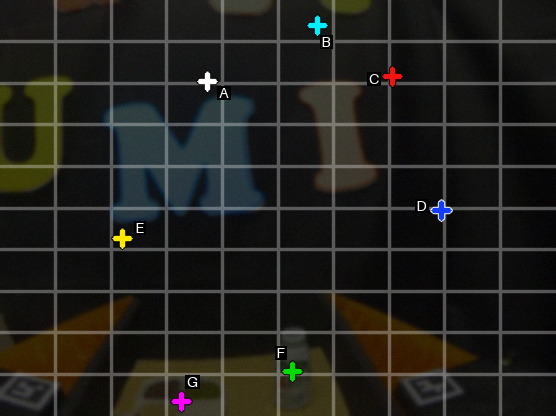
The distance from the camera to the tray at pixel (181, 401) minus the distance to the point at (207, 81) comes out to -18 cm.
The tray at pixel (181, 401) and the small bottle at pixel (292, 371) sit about 22 cm from each other.
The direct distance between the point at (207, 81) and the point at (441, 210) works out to 68 cm.
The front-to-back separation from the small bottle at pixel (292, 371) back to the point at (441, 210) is 39 cm.
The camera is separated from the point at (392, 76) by 82 cm.
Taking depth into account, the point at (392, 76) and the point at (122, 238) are 78 cm apart.
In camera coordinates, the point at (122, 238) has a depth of 72 cm.
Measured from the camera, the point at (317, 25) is 77 cm away.
